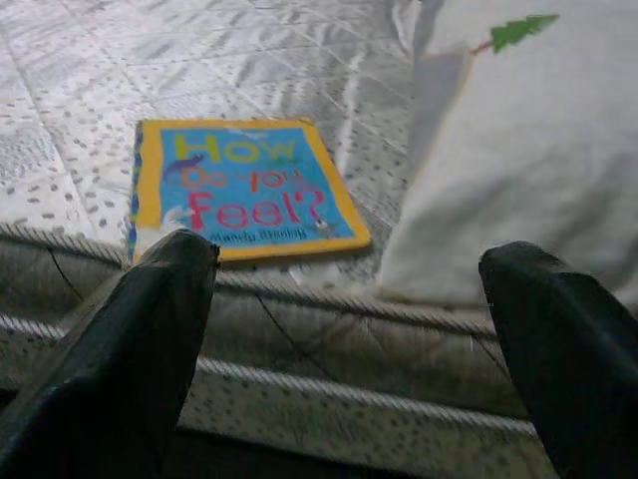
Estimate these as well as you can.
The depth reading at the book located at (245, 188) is thirteen inches.
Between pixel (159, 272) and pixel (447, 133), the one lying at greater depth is pixel (447, 133).
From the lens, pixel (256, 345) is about eleven inches away.
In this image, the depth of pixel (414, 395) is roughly eleven inches.
